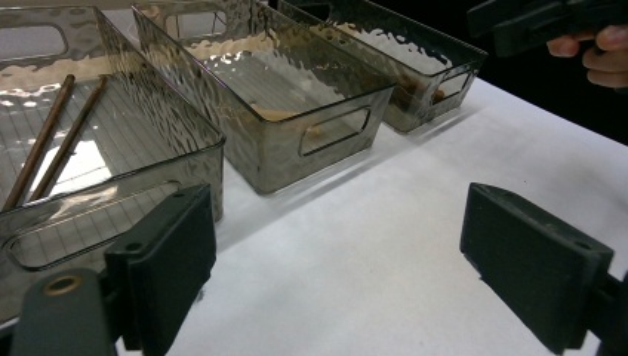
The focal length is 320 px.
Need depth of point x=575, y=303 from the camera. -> Around 6.6cm.
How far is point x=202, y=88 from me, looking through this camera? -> Around 28.3cm.
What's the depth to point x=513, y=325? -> Around 22.5cm.
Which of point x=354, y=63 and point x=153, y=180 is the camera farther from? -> Point x=354, y=63.
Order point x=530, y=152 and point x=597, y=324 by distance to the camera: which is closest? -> Point x=597, y=324.
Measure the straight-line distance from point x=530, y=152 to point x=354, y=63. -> Around 25.7cm.
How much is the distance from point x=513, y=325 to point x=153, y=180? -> Around 25.7cm.
